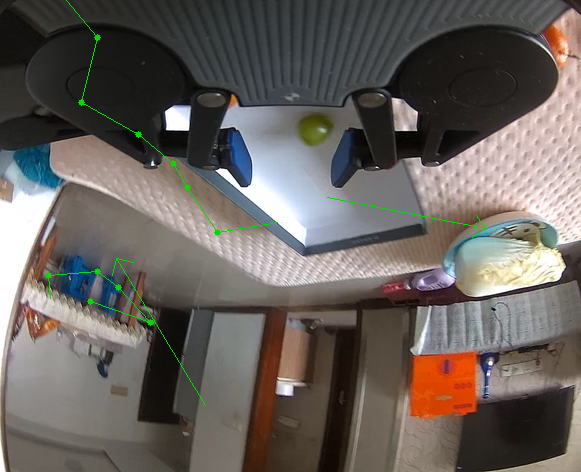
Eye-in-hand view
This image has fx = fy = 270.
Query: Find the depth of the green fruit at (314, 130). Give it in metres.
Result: 0.20 m
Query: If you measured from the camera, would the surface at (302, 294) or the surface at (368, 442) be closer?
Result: the surface at (368, 442)
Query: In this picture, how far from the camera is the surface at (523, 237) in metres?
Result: 0.30 m
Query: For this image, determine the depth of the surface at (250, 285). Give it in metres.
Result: 2.29 m
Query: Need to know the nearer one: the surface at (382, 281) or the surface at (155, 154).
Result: the surface at (155, 154)
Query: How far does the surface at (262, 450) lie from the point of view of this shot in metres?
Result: 2.07 m
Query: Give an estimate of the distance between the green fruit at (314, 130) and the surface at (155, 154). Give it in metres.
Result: 0.15 m
